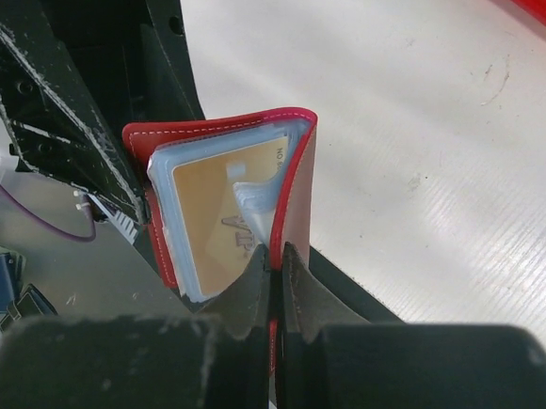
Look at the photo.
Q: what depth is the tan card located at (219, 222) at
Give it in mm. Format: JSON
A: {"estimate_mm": 158}
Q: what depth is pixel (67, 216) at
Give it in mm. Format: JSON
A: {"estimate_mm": 592}
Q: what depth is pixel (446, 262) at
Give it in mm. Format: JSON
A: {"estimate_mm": 332}
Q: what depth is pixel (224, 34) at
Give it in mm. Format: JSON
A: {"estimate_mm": 464}
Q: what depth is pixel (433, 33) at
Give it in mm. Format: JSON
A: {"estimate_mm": 349}
